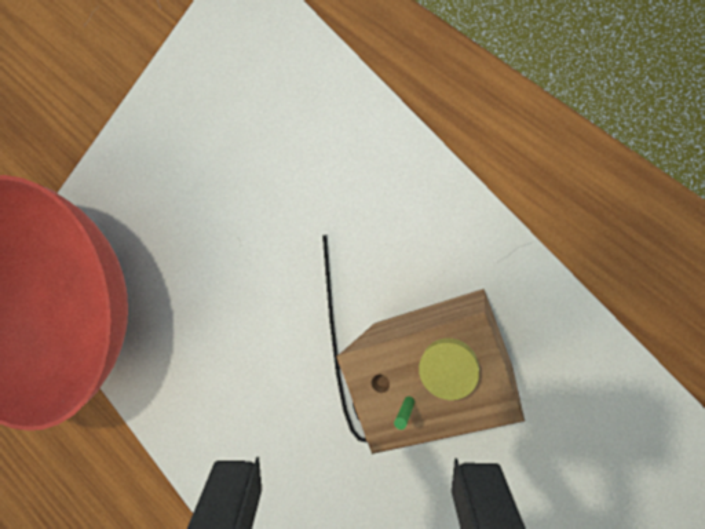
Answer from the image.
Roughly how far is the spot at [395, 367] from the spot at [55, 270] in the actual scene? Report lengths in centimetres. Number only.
31
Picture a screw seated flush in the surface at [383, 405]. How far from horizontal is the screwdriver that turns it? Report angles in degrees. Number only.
90
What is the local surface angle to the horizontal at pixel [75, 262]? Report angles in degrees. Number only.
0
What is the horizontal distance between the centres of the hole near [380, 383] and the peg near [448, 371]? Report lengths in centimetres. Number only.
3
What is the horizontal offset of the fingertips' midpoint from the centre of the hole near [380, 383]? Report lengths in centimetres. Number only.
1
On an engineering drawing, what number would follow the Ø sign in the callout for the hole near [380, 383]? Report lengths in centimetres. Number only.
1
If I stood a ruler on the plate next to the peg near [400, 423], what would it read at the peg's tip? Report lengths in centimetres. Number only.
2
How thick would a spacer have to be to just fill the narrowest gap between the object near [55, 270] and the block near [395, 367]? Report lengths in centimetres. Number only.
16
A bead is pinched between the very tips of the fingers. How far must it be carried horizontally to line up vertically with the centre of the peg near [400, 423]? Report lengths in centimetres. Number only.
1
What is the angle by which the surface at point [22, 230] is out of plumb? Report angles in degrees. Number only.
50
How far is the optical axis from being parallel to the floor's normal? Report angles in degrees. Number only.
18
